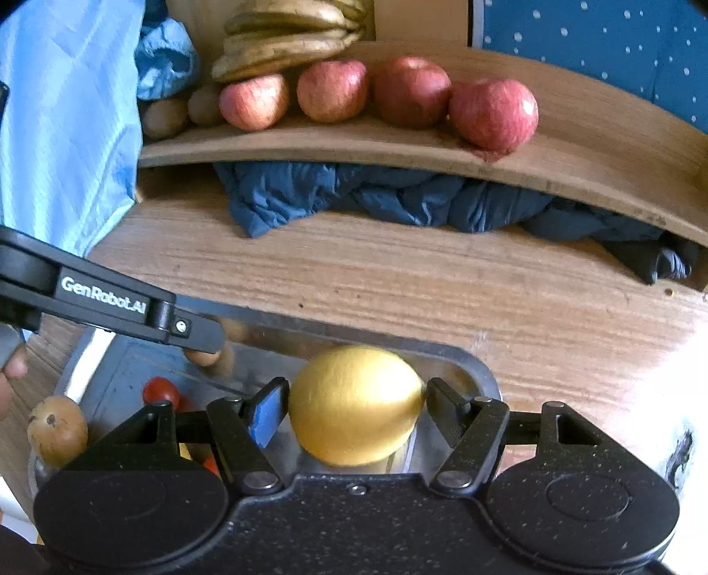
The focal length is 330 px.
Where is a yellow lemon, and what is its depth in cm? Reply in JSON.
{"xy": [355, 404], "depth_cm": 11.4}
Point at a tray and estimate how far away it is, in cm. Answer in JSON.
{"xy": [109, 368], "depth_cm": 21.0}
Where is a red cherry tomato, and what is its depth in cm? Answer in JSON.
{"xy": [158, 390], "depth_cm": 17.6}
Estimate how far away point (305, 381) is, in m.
0.121
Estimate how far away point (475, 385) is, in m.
0.173
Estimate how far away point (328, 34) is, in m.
0.210
